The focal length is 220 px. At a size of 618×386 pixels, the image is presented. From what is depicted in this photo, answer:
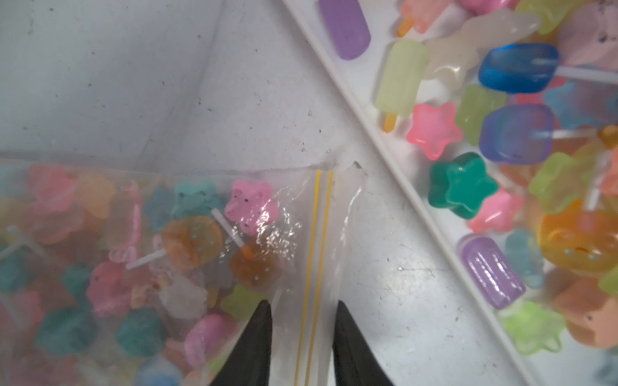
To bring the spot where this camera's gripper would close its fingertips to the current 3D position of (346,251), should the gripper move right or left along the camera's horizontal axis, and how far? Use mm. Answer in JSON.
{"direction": "right", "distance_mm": 20}

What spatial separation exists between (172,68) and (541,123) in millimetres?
157

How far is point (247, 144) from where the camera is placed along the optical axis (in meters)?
0.106

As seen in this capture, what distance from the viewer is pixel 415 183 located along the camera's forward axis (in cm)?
9.2

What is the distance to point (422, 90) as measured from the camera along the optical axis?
90 millimetres

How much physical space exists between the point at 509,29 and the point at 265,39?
95 mm

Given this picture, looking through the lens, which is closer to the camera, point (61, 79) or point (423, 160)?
point (423, 160)

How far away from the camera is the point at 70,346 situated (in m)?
0.101

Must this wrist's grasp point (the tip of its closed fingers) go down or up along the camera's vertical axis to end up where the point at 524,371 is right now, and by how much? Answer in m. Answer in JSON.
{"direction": "down", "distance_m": 0.022}

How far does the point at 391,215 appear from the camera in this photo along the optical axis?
0.100 m

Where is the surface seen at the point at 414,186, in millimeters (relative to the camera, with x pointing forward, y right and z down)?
(92, 46, -2)

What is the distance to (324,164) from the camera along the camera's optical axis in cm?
10.2

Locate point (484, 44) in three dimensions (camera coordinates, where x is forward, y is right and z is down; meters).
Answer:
(0.081, 0.068, -0.051)

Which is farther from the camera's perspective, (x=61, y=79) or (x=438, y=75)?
(x=61, y=79)

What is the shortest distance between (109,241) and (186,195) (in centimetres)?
4.2

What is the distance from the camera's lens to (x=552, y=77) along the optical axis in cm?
7.5

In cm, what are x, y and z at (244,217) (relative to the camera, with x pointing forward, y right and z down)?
(9.5, -2.6, 1.1)

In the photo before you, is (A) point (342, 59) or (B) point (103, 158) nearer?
(A) point (342, 59)

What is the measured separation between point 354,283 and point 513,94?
95 millimetres

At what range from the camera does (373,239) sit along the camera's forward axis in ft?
0.335

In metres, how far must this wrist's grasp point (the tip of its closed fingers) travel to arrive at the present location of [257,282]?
0.024

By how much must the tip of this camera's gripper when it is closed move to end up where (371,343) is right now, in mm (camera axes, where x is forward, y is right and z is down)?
(11, 33, 20)

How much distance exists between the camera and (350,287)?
0.105 m

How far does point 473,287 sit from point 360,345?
5.6 centimetres

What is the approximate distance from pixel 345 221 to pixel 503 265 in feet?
0.213
